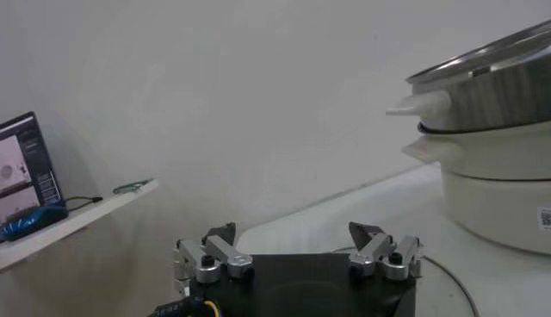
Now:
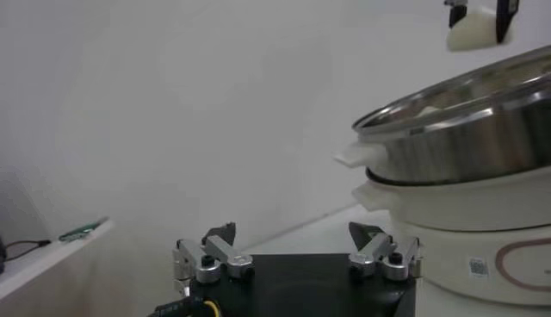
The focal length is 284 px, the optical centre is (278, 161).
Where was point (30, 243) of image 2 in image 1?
[84, 199]
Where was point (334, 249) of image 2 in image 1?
[375, 215]
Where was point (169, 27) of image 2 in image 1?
out of view
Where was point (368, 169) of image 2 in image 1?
[421, 124]
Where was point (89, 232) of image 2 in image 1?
[140, 187]
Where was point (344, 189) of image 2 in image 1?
[385, 160]
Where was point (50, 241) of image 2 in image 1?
[102, 198]
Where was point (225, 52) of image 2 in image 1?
[268, 17]
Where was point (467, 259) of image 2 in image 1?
[536, 211]
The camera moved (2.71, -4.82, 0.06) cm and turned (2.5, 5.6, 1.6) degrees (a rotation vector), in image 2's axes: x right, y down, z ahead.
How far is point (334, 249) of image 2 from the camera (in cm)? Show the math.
In image 1: (375, 215)
Lens distortion: small
Without the rotation = (375, 215) rotated by (-2.5, -5.6, -1.6) degrees = (347, 224)
Parallax in y = 224 - 249 = -25 px
Pixels from centre = 224 - 161 = 63 px
Depth = (focal length * move down - pixels from centre * move ahead) / parallax = (284 * (-4.82) - 63 * 0.06) / (-25) = (-1368.88 - 3.78) / (-25) = -1372.66 / (-25) = 54.9 cm
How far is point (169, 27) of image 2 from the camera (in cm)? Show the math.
In image 1: out of view, so can't triangulate
Depth by eye ~ 63.4 cm
